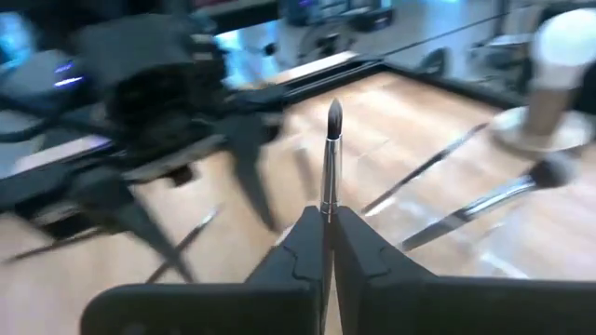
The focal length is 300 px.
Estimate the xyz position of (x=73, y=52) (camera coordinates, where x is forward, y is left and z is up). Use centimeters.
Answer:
(18.3, 13.6, 7.1)

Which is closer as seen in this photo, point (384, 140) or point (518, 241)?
point (518, 241)

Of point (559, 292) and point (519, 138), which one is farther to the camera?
point (519, 138)

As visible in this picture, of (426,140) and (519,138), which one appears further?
(426,140)

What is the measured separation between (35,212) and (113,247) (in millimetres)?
205

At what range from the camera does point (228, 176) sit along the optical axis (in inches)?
16.55

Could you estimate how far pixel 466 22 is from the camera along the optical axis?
11.602 feet

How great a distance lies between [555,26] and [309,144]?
307mm

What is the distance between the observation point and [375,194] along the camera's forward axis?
353 millimetres

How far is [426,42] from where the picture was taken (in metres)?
3.285

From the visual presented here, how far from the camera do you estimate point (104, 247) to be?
341mm

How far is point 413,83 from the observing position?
583 millimetres

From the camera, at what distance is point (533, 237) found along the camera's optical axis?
0.279 metres

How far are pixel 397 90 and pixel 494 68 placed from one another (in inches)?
100.07

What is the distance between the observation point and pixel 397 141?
433 millimetres

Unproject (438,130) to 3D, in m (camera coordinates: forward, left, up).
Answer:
(0.442, -0.210, 0.057)

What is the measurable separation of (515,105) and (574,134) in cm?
10.5
